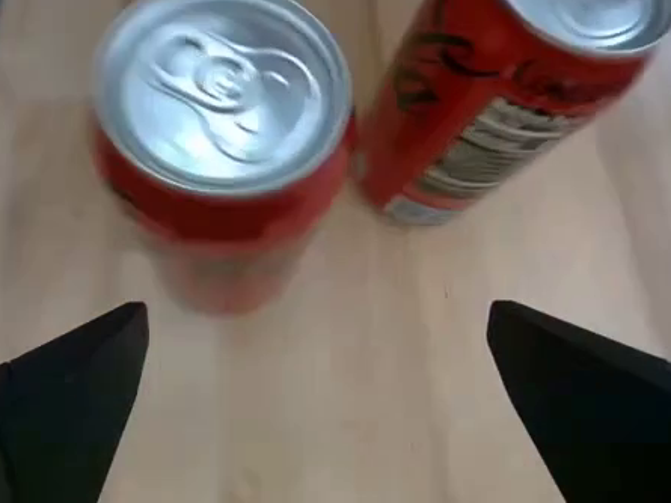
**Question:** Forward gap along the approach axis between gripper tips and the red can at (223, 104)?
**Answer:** 12 mm or so.

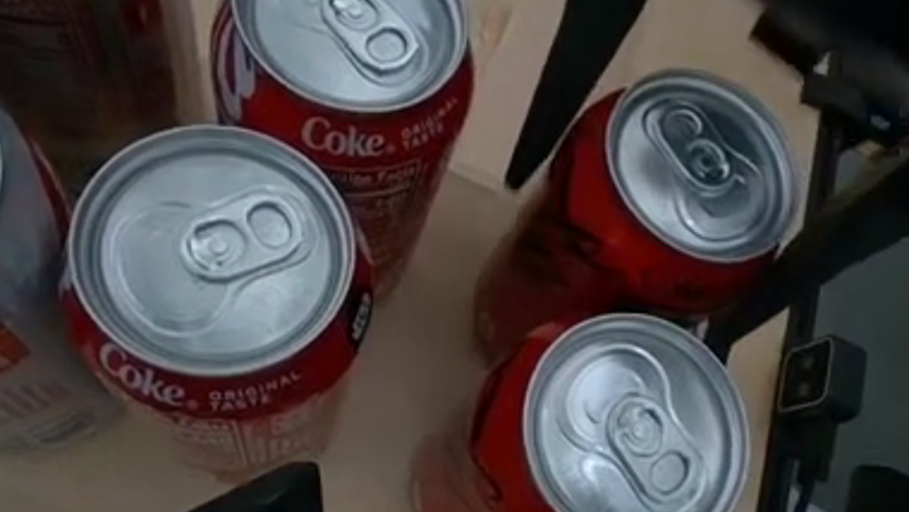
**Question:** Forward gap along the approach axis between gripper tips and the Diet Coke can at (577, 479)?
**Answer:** 48 mm or so.

